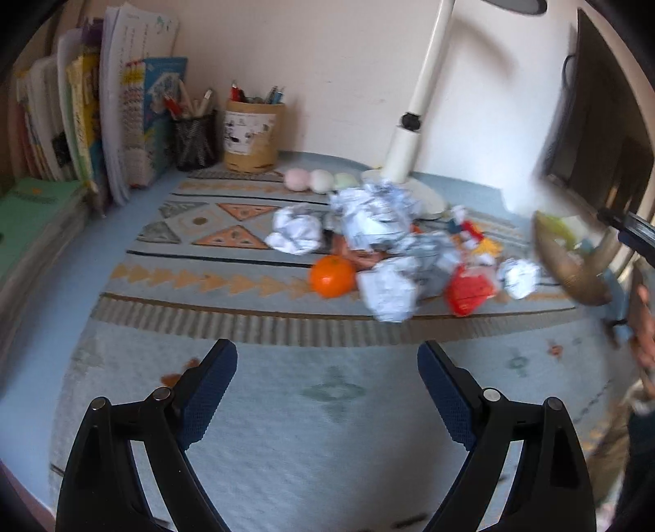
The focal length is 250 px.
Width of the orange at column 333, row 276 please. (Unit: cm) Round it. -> 4 cm
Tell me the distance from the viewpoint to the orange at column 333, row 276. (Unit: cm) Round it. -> 21 cm
